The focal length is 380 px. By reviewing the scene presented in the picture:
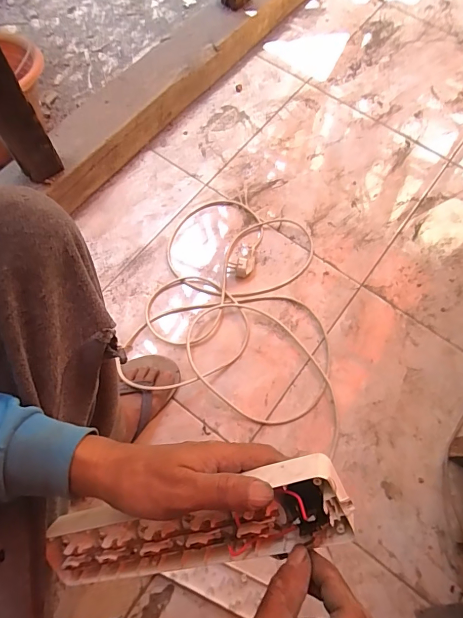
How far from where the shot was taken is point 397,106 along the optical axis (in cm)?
95.9

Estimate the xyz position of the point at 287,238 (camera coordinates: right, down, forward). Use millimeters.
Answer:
(119, -148, 817)

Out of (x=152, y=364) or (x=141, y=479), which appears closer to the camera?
(x=141, y=479)

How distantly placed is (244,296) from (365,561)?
49.5 centimetres

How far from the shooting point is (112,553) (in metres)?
0.317

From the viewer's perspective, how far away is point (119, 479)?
263mm

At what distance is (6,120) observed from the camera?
63.5 cm

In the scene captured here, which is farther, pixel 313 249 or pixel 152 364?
pixel 313 249

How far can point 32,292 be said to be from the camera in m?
0.315

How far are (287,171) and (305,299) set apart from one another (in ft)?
1.019

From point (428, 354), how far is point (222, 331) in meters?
0.398

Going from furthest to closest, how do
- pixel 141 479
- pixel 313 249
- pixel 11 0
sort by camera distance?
pixel 11 0, pixel 313 249, pixel 141 479

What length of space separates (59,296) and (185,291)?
43.3 cm

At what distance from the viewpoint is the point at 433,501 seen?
625 mm

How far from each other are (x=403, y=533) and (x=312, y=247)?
54.7 centimetres

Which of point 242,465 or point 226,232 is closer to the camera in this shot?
point 242,465

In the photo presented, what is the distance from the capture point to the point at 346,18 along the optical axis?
3.597 feet

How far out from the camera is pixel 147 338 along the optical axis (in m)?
0.729

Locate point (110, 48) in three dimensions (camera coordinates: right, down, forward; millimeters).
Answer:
(-311, -670, 1031)

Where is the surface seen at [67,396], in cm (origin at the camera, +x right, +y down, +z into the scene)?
(-15.5, 8.4, 36.7)

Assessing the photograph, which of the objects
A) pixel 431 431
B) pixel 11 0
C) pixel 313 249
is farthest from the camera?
pixel 11 0

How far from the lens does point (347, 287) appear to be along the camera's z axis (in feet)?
2.542

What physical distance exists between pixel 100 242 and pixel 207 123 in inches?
15.37
